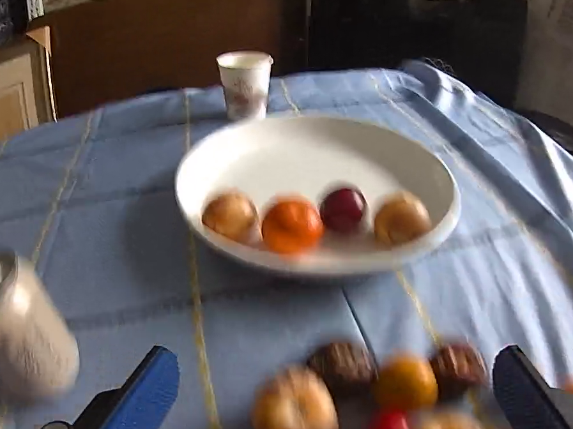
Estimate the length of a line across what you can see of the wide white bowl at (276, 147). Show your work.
Real span ≈ 24.8 cm
Edges: (175, 196), (461, 196)
Span in pixels = 461 - 175 = 286 px
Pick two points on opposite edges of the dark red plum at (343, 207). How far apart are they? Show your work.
Real span ≈ 3.8 cm
Edges: (343, 187), (343, 234)
Span in pixels = 234 - 187 = 47 px
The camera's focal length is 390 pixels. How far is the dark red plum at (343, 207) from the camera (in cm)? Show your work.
Depth = focal length * real span / span in pixels = 390 * 3.8 / 47 = 31.5 cm
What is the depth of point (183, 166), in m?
0.341
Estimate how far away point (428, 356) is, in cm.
25.4
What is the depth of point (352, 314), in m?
0.277
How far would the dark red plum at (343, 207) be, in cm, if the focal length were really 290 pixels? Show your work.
Depth = focal length * real span / span in pixels = 290 * 3.8 / 47 = 23.4 cm
